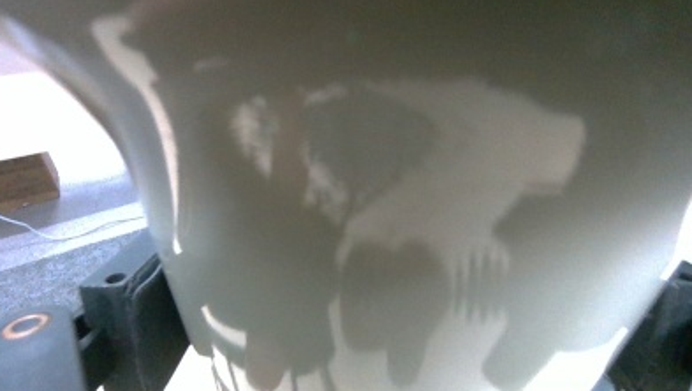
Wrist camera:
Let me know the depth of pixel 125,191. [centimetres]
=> It's about 159.1 cm away.
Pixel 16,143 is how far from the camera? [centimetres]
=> 112.6 cm from the camera.
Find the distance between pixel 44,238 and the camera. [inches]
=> Roughly 51.3 in from the viewpoint.
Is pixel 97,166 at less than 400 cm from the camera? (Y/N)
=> Y
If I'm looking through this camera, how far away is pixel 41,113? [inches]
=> Roughly 43.8 in from the viewpoint.
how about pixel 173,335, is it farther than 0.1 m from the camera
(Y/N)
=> N
